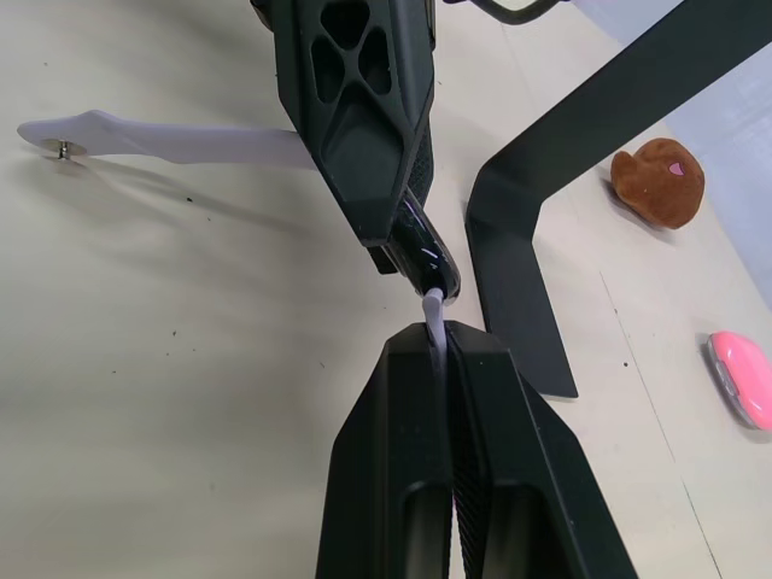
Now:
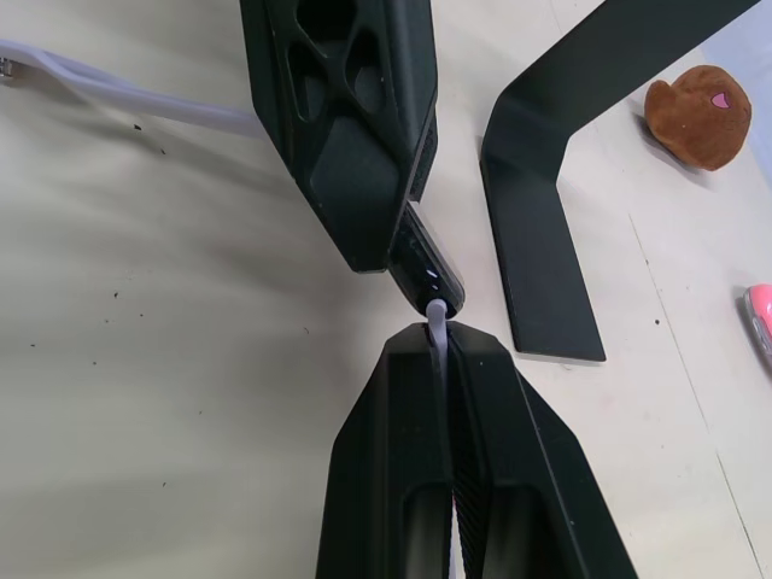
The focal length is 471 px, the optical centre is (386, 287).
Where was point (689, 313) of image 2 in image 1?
[655, 357]
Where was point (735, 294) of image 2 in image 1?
[699, 341]
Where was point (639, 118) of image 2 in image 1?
[607, 183]
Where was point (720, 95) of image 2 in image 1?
[676, 164]
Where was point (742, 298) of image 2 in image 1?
[705, 344]
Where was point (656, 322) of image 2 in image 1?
[625, 364]
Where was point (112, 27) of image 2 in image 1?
[171, 118]
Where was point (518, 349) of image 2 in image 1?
hidden
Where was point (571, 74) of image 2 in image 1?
[539, 152]
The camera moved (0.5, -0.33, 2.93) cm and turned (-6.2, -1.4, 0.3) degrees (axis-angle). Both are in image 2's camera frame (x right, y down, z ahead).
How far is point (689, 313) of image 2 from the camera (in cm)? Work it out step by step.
Match in image 1: (655, 357)
Lens distortion: small
Without the rotation = (655, 357) rotated by (6.2, 1.4, -0.3) degrees = (668, 305)
Disparity in x = 668 - 689 = -21 px
Pixels from centre = 668 - 386 = 282 px
Depth = (focal length · move right - pixels from centre · move ahead) / disparity = (471 · 0.5 - 282 · 2.93) / (-21) = (235.5 - 826.26) / (-21) = -590.76 / (-21) = 28.1 cm
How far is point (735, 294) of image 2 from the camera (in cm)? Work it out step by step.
Match in image 1: (699, 341)
Lens distortion: small
Without the rotation = (699, 341) rotated by (6.2, 1.4, -0.3) degrees = (714, 289)
Disparity in x = 714 - 735 = -21 px
Pixels from centre = 714 - 386 = 328 px
Depth = (focal length · move right - pixels from centre · move ahead) / disparity = (471 · 0.5 - 328 · 2.93) / (-21) = (235.5 - 961.04) / (-21) = -725.54 / (-21) = 34.5 cm
